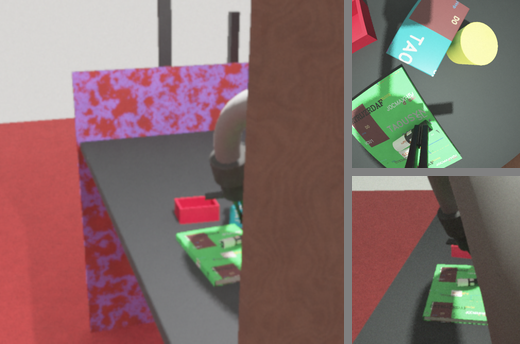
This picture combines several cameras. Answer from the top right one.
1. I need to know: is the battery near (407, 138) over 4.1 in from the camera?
Yep.
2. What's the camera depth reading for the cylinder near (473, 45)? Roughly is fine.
~4 in.
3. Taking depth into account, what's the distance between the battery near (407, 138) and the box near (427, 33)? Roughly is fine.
~5 in.
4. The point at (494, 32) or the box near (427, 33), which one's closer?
The box near (427, 33).
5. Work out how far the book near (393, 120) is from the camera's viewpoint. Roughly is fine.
~6 in.
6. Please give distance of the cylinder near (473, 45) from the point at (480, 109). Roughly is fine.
~5 in.
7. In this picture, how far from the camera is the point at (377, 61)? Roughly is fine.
~6 in.
